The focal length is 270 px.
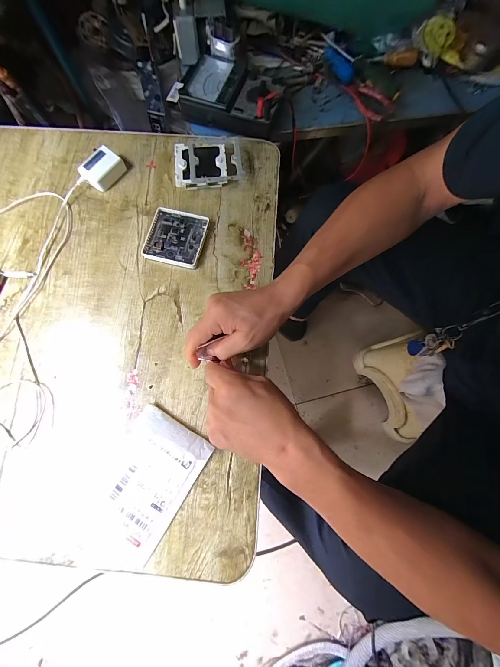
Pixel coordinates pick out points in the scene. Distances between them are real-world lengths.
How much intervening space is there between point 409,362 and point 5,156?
931 millimetres

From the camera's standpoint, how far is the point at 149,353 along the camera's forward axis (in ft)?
1.276

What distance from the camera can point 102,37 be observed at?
65.3 cm

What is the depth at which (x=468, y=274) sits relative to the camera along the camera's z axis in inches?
17.16

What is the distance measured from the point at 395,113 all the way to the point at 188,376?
62.4 cm

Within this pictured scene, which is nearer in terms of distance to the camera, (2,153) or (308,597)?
(2,153)

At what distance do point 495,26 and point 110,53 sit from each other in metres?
0.819

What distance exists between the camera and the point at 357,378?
85.1 cm

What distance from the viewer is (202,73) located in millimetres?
474

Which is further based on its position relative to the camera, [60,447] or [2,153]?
[2,153]

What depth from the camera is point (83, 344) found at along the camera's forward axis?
0.395 metres

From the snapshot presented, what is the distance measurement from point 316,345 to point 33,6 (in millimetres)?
954

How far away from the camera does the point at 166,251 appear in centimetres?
41.5

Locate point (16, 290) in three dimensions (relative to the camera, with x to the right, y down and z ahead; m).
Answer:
(-0.365, -0.067, 0.415)

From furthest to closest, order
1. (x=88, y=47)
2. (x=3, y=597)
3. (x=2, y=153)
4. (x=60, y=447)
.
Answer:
(x=3, y=597)
(x=88, y=47)
(x=2, y=153)
(x=60, y=447)

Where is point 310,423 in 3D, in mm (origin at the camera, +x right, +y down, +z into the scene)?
(186, 277, 825)

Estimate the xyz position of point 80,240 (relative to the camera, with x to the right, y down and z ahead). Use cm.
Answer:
(-27.7, -15.1, 43.4)

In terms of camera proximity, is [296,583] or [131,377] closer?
[131,377]

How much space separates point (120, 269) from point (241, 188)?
24.2 centimetres

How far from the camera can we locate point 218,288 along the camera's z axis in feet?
1.350

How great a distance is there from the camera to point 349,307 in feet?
2.877

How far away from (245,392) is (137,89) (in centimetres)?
86.7

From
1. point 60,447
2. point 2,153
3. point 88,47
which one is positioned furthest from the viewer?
point 88,47
